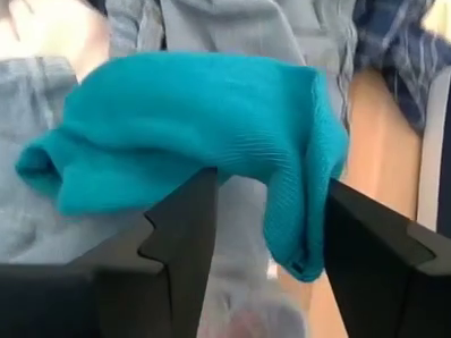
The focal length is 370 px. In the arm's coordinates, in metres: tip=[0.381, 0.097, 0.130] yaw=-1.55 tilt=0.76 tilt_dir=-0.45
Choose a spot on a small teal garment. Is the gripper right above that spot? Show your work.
Small teal garment: at (172, 115)
Spot straight below the gripper: (263, 197)
Error right in the picture ~ -0.026 m
Error up in the picture ~ 0.026 m
Picture right, in the arm's axes = (cos(yaw), sin(yaw)) = (cos(-1.55), sin(-1.55)) = (0.021, -1.000)
Picture up, in the arm's axes = (-sin(yaw), cos(yaw)) = (1.000, 0.021)
Move = error right * picture right + error up * picture up = -0.026 * (0.021, -1.000) + 0.026 * (1.000, 0.021) = (0.025, 0.027) m
Goal = tip + move = (0.381, 0.097) + (0.025, 0.027) = (0.406, 0.124) m
Length of the move = sqrt(0.025**2 + 0.027**2) = 0.037 m
Lined up (within 0.02 m)? 0.037 >= 0.02, so no
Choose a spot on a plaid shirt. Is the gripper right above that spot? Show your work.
Plaid shirt: at (401, 49)
Spot straight below the gripper: (263, 197)
Error right in the picture ~ 0.204 m
Error up in the picture ~ 0.157 m
Picture right, in the arm's axes = (cos(yaw), sin(yaw)) = (cos(-1.55), sin(-1.55)) = (0.021, -1.000)
Picture up, in the arm's axes = (-sin(yaw), cos(yaw)) = (1.000, 0.021)
Move = error right * picture right + error up * picture up = 0.204 * (0.021, -1.000) + 0.157 * (1.000, 0.021) = (0.161, -0.201) m
Goal = tip + move = (0.381, 0.097) + (0.161, -0.201) = (0.542, -0.104) m
Length of the move = sqrt(0.161**2 + (-0.201)**2) = 0.258 m
Lined up (within 0.02 m)? 0.258 >= 0.02, so no
